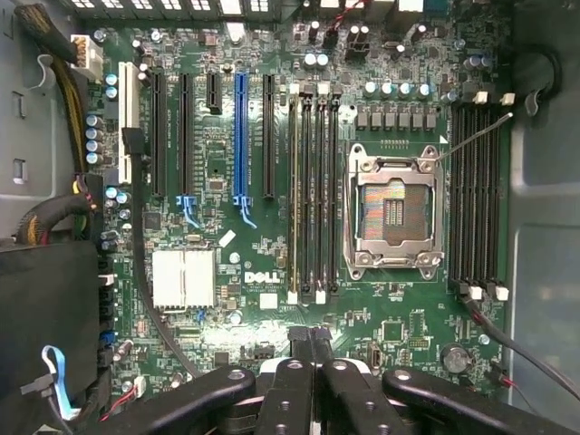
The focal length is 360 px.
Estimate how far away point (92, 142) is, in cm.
25.6
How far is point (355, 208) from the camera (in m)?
0.270
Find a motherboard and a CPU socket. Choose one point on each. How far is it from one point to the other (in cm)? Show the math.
Motherboard: at (304, 206), depth ≈ 26.8 cm
CPU socket: at (393, 203), depth ≈ 27.0 cm
Gap across the image ≈ 6.7 cm
Depth gap = 27.0 - 26.8 = 0.2 cm
Distance = sqrt(gap across the image^2 + depth gap^2) = sqrt(6.7^2 + 0.2^2) = 6.7 cm
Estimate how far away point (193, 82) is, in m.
0.266
